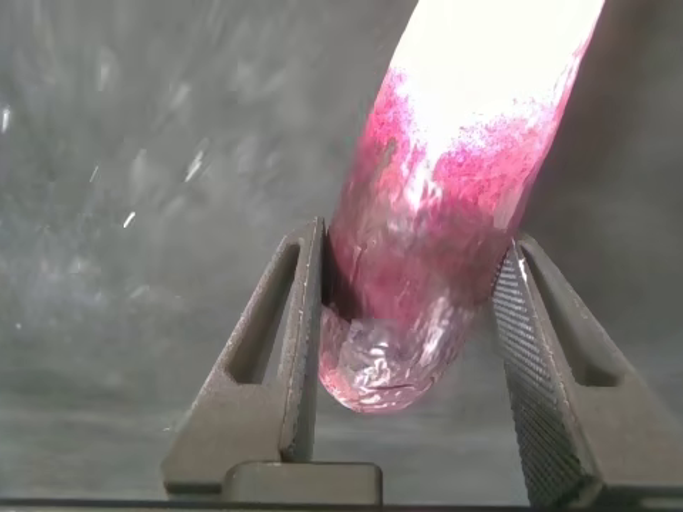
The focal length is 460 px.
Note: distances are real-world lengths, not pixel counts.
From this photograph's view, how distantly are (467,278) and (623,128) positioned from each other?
133 millimetres

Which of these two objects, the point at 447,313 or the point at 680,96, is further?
the point at 680,96

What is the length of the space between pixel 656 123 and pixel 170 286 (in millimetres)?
263

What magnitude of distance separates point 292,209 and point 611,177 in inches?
5.96

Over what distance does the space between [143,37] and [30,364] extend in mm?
253

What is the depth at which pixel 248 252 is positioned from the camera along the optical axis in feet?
0.845

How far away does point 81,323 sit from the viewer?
310 mm

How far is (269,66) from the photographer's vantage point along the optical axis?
0.207 m

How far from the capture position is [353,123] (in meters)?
0.211

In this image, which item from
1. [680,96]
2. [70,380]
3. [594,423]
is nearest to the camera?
[594,423]

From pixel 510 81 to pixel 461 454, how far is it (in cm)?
27.8

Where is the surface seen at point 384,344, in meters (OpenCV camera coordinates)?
(0.011, 0.023, 0.119)

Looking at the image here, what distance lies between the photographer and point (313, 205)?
236 millimetres

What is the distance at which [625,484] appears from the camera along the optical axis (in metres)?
0.063

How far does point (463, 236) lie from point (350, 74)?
0.126 metres

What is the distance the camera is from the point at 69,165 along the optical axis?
253 millimetres

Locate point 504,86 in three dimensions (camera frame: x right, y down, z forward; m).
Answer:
(0.032, -0.033, 0.088)

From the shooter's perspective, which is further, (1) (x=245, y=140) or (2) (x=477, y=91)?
(1) (x=245, y=140)

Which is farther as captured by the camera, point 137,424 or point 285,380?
point 137,424

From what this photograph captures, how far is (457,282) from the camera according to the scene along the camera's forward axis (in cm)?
11.0

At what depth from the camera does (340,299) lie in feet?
0.389

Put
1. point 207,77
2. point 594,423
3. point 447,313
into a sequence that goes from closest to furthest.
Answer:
point 594,423 < point 447,313 < point 207,77

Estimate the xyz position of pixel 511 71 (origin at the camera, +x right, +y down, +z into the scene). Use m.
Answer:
(0.033, -0.035, 0.087)
